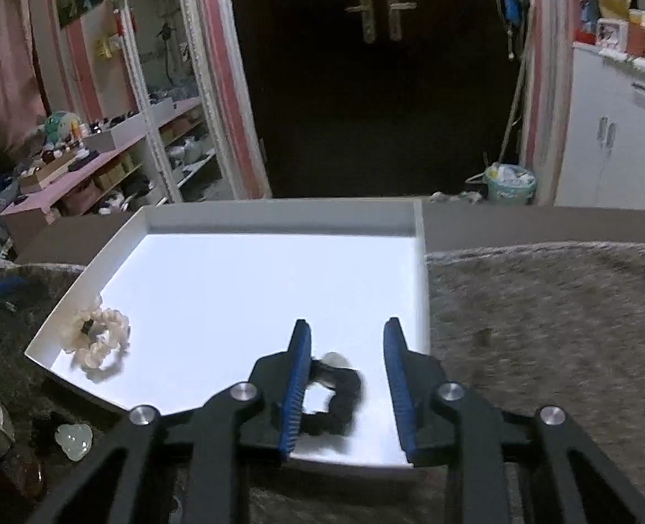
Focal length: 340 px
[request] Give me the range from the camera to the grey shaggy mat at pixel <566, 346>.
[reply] Looks like 7.9 in.
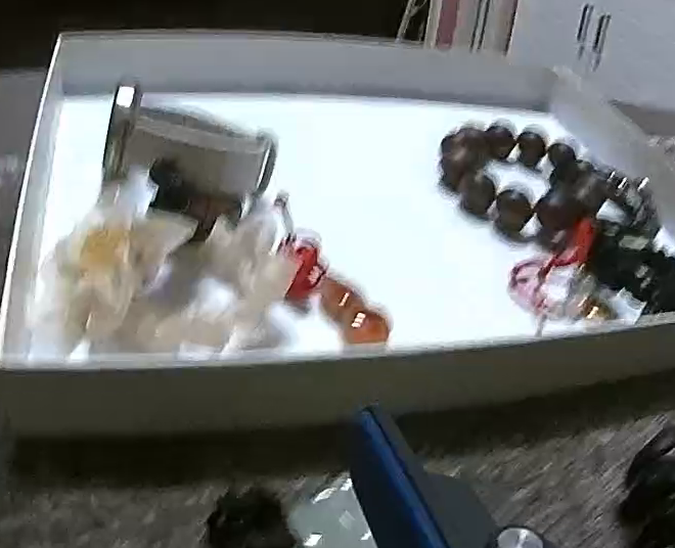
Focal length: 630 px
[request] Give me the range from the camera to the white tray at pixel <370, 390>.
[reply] Looks like 7.1 in.
